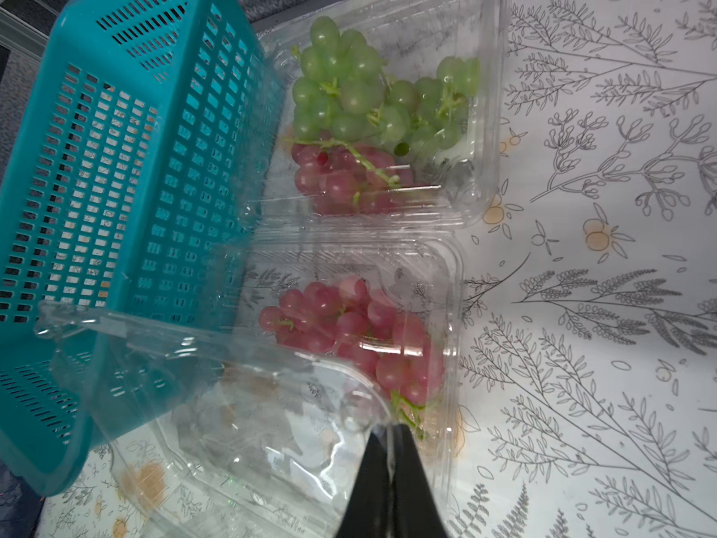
Can you tell how much farther the camera is from the spot at pixel (356, 130) than from the spot at pixel (604, 331) (cm)? -> Approx. 4.1 centimetres.
Which is nearer to us in this shot, the spot at pixel (299, 143) or the spot at pixel (490, 362)? -> The spot at pixel (490, 362).
Please report the distance between the lens and the spot at pixel (516, 213). Give it in cm. -> Approx. 17.9 centimetres.
Which is farther from the spot the photo was taken from, the spot at pixel (490, 470) or the spot at pixel (161, 302)? -> The spot at pixel (161, 302).
Find the distance between the spot at pixel (299, 143) and the spot at pixel (516, 213). Give it in cm. -> Approx. 15.1 centimetres.
Let me check the distance from the spot at pixel (604, 331) to the spot at pixel (161, 302). Give it in cm. -> Approx. 27.1 centimetres.
